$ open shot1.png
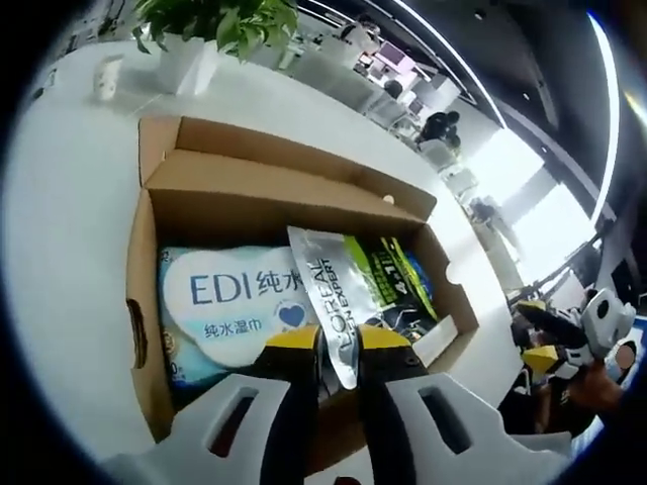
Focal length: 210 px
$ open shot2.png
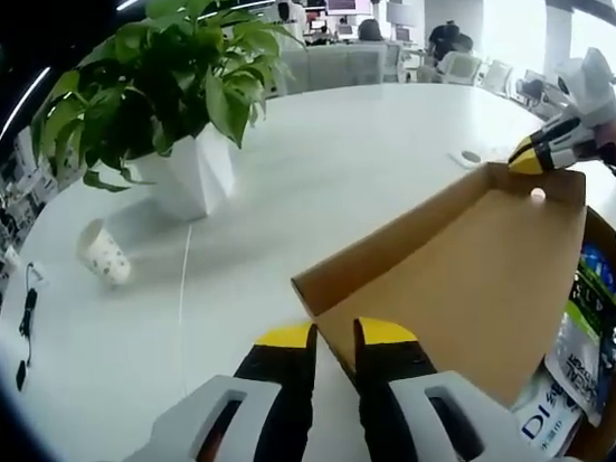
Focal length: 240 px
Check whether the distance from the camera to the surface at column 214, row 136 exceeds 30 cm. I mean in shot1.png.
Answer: No.
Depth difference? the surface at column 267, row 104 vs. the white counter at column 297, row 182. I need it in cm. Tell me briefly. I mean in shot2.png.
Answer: About 34.2 cm further away.
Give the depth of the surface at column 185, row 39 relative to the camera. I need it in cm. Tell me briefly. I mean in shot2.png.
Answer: Close to 16.4 cm.
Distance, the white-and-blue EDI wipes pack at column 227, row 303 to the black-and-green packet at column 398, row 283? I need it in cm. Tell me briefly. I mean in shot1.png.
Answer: About 15.3 cm apart.
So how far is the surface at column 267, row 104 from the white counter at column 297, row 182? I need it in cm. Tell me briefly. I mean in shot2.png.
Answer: They're about 49.7 cm apart.
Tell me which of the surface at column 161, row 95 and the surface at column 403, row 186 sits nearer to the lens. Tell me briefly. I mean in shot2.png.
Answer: I'd say the surface at column 161, row 95.
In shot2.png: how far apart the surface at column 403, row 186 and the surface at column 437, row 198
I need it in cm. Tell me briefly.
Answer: Just about 10.5 cm.
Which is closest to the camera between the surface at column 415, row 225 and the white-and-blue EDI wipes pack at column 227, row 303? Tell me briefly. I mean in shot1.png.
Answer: Should be the white-and-blue EDI wipes pack at column 227, row 303.
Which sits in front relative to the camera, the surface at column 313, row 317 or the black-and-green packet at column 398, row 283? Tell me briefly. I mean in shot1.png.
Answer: That's the surface at column 313, row 317.
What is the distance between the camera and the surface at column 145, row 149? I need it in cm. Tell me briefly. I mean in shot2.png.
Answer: 20.6 cm or so.
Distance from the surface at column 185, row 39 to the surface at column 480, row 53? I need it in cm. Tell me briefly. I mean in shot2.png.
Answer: approx 571.0 cm
